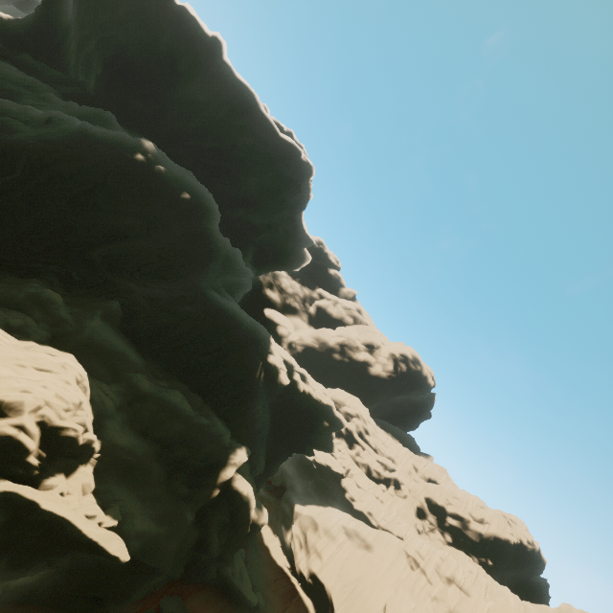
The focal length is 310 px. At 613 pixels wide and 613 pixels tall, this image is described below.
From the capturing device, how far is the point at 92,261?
82.8 ft

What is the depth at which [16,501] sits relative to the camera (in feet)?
36.8

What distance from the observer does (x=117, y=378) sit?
70.2ft

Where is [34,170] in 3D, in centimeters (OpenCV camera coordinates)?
(-1831, -914, 2067)

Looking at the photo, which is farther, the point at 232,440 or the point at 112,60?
the point at 112,60

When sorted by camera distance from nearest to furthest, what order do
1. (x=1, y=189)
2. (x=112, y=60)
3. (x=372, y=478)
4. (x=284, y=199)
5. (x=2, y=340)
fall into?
1. (x=2, y=340)
2. (x=1, y=189)
3. (x=112, y=60)
4. (x=284, y=199)
5. (x=372, y=478)

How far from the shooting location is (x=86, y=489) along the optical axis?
14.6 meters

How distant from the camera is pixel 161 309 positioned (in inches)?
1166

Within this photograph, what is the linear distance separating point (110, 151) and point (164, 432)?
21.3 metres

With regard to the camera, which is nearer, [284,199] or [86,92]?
[86,92]

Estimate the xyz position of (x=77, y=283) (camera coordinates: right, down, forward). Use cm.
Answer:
(-2008, -197, 2683)

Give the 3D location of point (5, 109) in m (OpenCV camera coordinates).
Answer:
(-21.90, -14.31, 22.28)

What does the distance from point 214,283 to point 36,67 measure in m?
35.2

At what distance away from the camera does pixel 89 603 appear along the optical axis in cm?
1709

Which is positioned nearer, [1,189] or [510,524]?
[1,189]

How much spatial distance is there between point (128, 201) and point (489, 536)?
6677cm

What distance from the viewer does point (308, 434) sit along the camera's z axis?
39438mm

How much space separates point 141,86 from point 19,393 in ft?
139

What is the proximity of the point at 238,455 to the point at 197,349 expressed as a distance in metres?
10.4

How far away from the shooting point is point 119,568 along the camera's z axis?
1656 cm

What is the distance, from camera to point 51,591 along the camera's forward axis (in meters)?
15.9

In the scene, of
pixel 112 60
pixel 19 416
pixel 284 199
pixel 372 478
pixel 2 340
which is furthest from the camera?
pixel 372 478

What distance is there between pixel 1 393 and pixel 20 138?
59.5 feet
